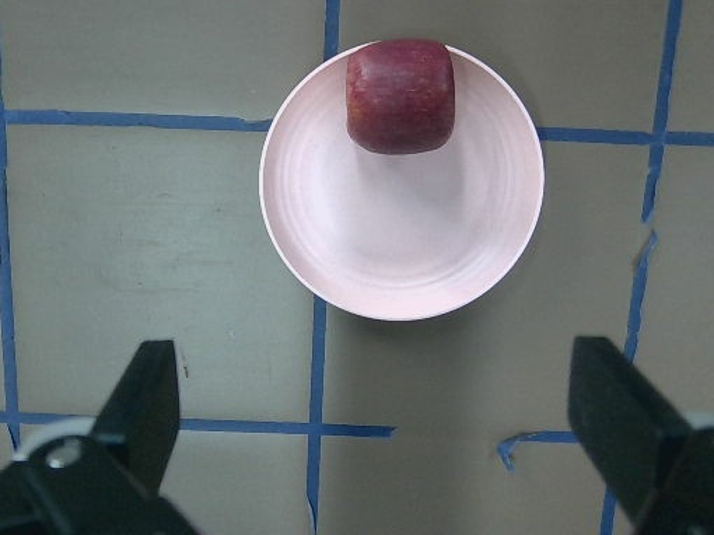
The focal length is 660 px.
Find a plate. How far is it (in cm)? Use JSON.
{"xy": [399, 241], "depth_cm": 48.0}
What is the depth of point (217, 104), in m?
0.470
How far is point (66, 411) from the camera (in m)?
0.516
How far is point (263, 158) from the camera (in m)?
0.446
